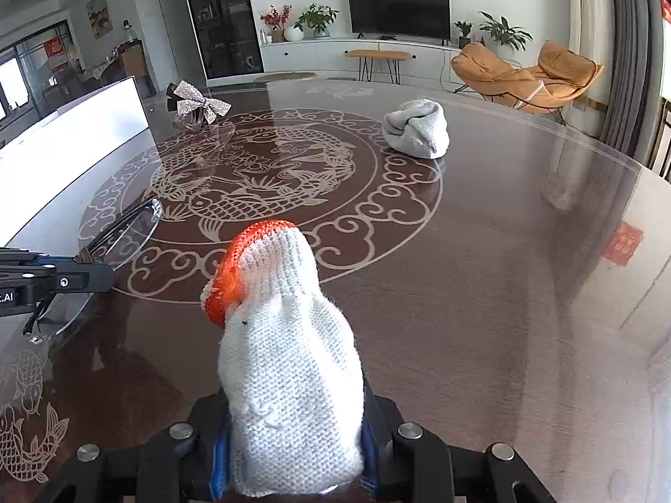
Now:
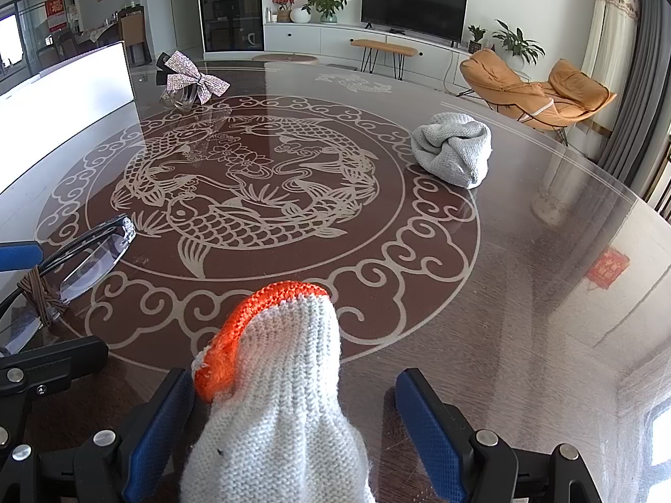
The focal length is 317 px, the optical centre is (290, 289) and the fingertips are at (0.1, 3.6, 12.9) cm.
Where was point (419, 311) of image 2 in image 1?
[385, 244]
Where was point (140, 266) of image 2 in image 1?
[169, 241]
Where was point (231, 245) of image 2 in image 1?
[239, 218]
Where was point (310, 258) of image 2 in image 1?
[299, 219]
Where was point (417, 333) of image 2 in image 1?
[383, 259]
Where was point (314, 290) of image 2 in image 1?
[287, 224]
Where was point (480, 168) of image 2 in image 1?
[439, 139]
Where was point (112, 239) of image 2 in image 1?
[141, 218]
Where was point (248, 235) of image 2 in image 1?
[251, 210]
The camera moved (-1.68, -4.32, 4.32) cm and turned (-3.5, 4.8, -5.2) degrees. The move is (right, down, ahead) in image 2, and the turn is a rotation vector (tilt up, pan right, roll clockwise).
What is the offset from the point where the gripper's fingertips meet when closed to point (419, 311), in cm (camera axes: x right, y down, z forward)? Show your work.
Same point in image 1: (385, 244)
Lens distortion: small
Corrected for the turn = (385, 244) rotated by (3.5, -4.8, 5.2) degrees = (362, 233)
Parallax in y = 233 − 311 = -78 px
Pixels from centre = 233 − 289 = -56 px
Depth = (focal length × move down − pixels from centre × move ahead) ÷ parallax = (317 × (-4.32) − (-56) × 4.32) ÷ (-78) = (-1369.44 − (-241.92)) ÷ (-78) = -1127.52 ÷ (-78) = 14.5 cm
Right of the camera ≈ 6.3 cm
Down from the camera ≈ 1.1 cm
From the fingertips = (right, down, depth) − fingertips = (6.3, 1.1, 14.5) − (0.1, 3.6, 12.9) = (6.2, -2.5, 1.6) cm
Between the fingers? no
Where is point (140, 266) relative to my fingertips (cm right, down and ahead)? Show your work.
Same point in image 1: (169, 241)
Lens distortion: small
Corrected for the turn = (169, 241) rotated by (3.5, -4.8, 5.2) degrees = (142, 206)
Parallax in y = 206 − 266 = -60 px
Pixels from centre = 206 − 289 = -83 px
Depth = (focal length × move down − pixels from centre × move ahead) ÷ parallax = (317 × (-4.32) − (-83) × 4.32) ÷ (-60) = (-1369.44 − (-358.56)) ÷ (-60) = -1010.88 ÷ (-60) = 16.8 cm
Right of the camera ≈ -8.7 cm
Down from the camera ≈ -1.3 cm
From the fingertips = (right, down, depth) − fingertips = (-8.7, -1.3, 16.8) − (0.1, 3.6, 12.9) = (-8.8, -4.9, 3.9) cm
Between the fingers? no
